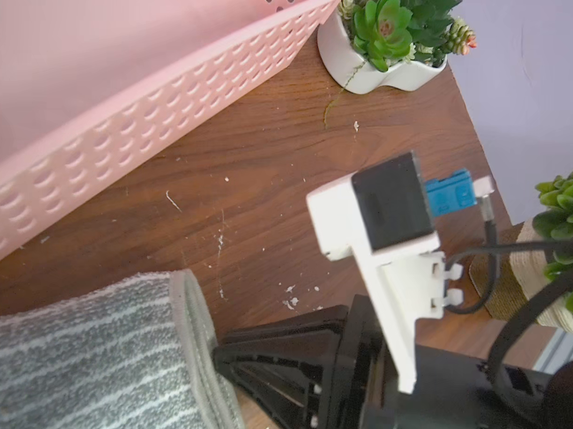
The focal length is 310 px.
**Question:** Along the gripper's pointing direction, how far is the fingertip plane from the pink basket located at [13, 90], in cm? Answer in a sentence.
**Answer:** The fingertips would come level with the pink basket located at [13, 90] after a forward move of 14 cm.

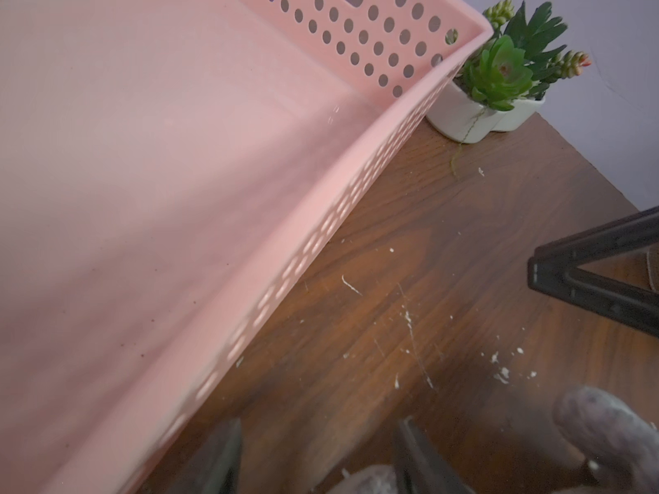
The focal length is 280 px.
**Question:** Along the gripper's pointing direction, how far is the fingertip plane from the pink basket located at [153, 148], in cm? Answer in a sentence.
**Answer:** The fingertips would come level with the pink basket located at [153, 148] after a forward move of 12 cm.

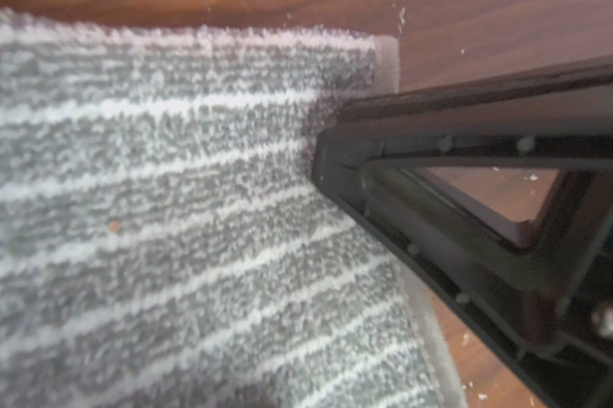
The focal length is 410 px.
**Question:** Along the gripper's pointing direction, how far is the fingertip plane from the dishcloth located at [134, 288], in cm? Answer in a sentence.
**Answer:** The fingertips would come level with the dishcloth located at [134, 288] after a forward move of 1 cm.

